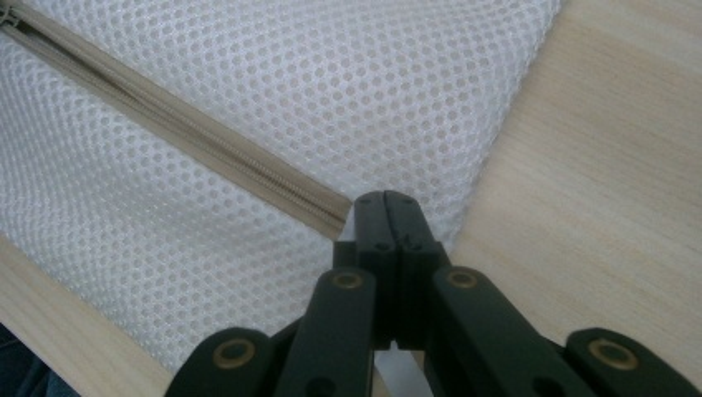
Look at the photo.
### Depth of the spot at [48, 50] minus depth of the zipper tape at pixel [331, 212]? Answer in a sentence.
The extra depth of the spot at [48, 50] over the zipper tape at pixel [331, 212] is 2.9 centimeters.

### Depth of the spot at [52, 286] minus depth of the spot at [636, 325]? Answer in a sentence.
The extra depth of the spot at [52, 286] over the spot at [636, 325] is 2.9 centimeters.

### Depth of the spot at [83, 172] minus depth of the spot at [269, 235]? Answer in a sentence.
The extra depth of the spot at [83, 172] over the spot at [269, 235] is 2.2 centimeters.

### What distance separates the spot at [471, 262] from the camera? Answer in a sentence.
The depth of the spot at [471, 262] is 11.0 centimeters.

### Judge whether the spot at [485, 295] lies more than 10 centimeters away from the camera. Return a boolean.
false

